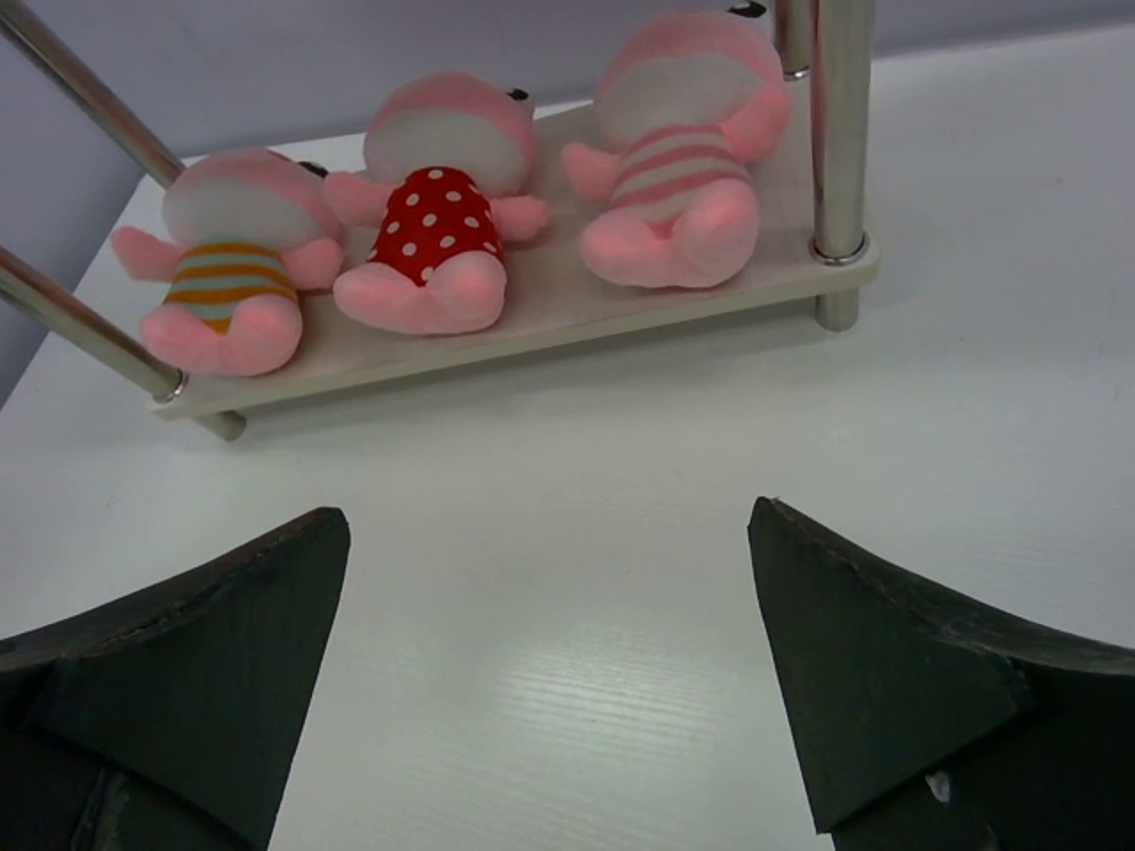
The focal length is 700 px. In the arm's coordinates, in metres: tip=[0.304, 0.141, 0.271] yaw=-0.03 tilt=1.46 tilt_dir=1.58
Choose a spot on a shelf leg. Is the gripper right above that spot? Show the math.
Shelf leg: pixel (29, 291)
Spot straight below the gripper: (725, 727)
Gap right in the image ≈ -0.345 m
Gap up in the image ≈ 0.225 m
Image right, in the arm's axes = (cos(yaw), sin(yaw)) = (cos(-0.03), sin(-0.03)) = (1.000, -0.030)
Image up, in the arm's axes = (-sin(yaw), cos(yaw)) = (0.030, 1.000)
Move = gap right × image right + gap up × image up = -0.345 × (1.000, -0.030) + 0.225 × (0.030, 1.000) = (-0.338, 0.235) m
Target = tip + move = (0.304, 0.141) + (-0.338, 0.235) = (-0.034, 0.376) m
Length of the move = √((-0.338)² + 0.235²) = 0.412 m
Lined up (within 0.02 m)? 0.412 ≥ 0.02, so no
